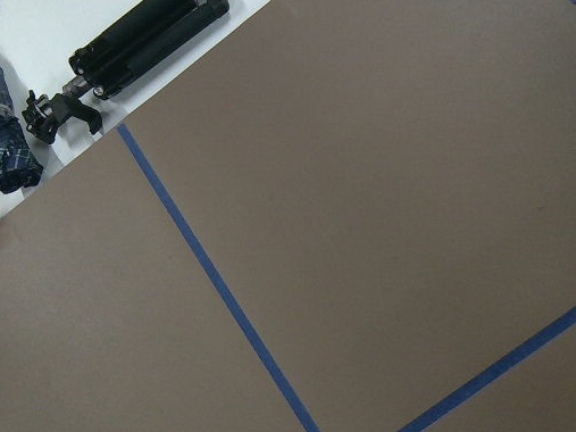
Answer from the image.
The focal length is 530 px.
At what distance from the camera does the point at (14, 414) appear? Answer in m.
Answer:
0.512 meters
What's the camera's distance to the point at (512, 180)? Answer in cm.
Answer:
44.2 centimeters
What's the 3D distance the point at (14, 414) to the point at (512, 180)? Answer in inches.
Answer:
20.2 inches
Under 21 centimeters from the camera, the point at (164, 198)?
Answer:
no
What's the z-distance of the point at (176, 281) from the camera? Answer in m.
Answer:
0.500 meters
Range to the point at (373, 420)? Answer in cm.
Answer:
42.9 centimeters
